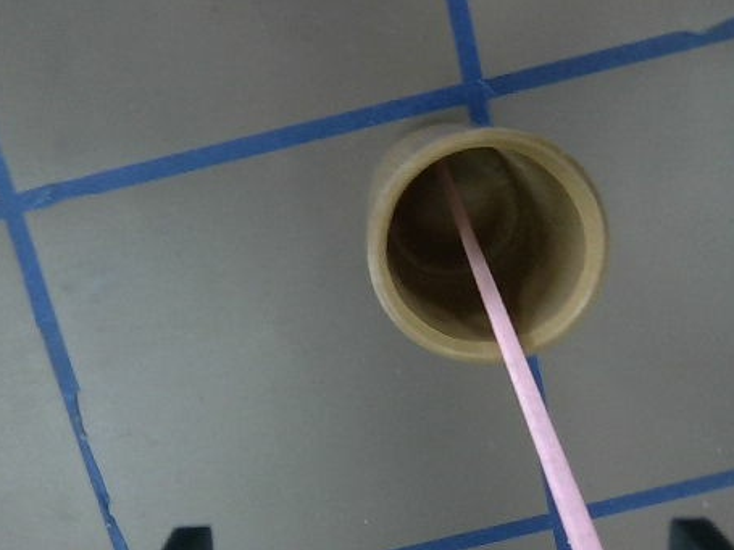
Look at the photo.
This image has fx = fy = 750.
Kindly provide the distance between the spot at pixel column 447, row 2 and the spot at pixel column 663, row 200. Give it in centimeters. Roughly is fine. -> about 15 cm
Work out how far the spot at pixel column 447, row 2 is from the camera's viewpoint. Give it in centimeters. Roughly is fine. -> about 35 cm
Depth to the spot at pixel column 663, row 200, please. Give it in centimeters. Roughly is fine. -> about 38 cm
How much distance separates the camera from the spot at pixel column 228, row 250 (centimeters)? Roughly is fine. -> about 38 cm
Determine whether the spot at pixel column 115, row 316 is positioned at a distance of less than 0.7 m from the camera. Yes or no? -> yes
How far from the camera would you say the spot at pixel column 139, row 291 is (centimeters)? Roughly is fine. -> about 39 cm
